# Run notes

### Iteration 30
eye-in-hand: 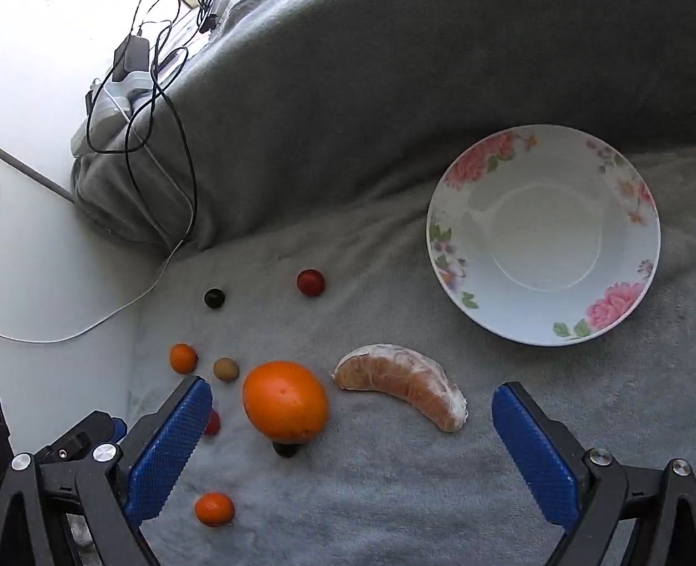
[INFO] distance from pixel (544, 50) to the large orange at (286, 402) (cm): 31.8
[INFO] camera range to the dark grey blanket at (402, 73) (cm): 21.9

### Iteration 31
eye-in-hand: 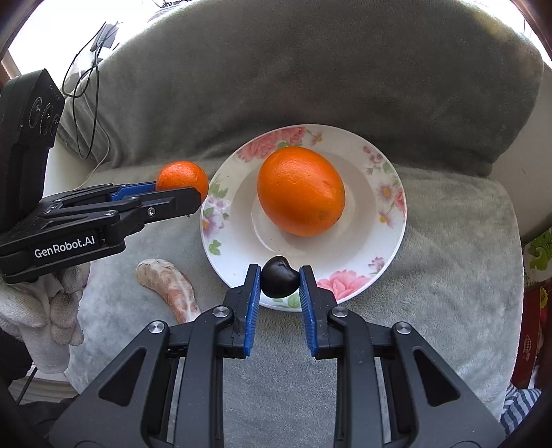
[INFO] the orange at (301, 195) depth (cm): 14.3
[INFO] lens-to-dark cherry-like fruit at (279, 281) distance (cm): 11.3
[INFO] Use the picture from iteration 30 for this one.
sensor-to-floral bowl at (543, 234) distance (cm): 22.9
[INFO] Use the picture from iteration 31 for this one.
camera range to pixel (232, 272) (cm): 16.1
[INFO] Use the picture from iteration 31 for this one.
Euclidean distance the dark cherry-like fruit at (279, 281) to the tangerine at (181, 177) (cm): 9.4
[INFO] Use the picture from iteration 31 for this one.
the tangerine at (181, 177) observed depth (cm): 13.5
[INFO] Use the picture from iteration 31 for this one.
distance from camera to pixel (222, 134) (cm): 25.5
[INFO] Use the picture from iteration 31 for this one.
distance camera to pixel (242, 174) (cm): 21.2
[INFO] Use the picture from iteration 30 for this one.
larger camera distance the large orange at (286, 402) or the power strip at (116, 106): power strip
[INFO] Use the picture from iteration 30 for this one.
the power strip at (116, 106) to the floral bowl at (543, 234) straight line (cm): 46.8
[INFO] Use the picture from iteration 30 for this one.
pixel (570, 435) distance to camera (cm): 7.1
